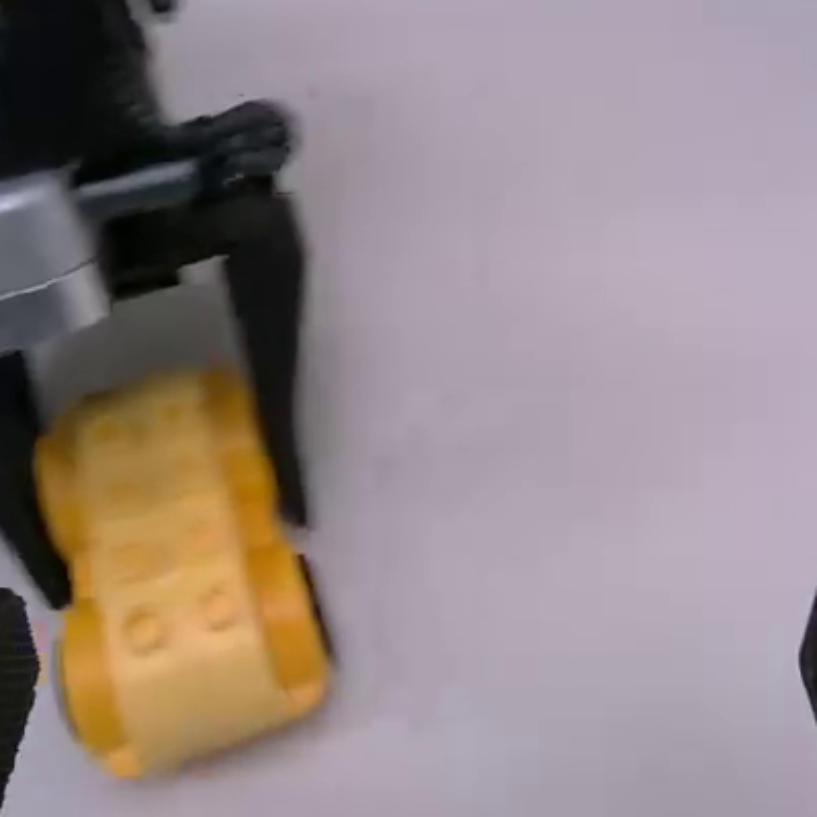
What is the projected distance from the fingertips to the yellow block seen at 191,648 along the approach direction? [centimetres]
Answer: The yellow block seen at 191,648 is 5.7 cm ahead.
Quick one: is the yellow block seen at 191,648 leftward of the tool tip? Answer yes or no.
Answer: yes
